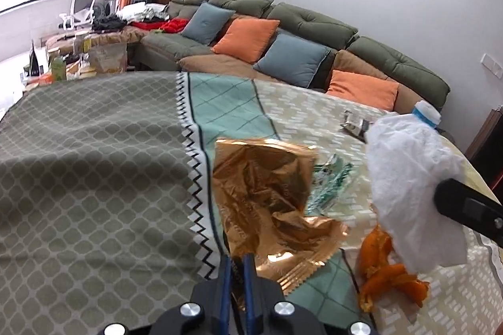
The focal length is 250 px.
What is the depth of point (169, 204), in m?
0.15
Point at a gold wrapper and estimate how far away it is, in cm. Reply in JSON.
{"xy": [261, 184], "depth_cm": 13.2}
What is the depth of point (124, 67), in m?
0.86
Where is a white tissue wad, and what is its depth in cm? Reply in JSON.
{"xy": [409, 156], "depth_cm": 9.8}
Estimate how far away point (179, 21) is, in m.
1.84
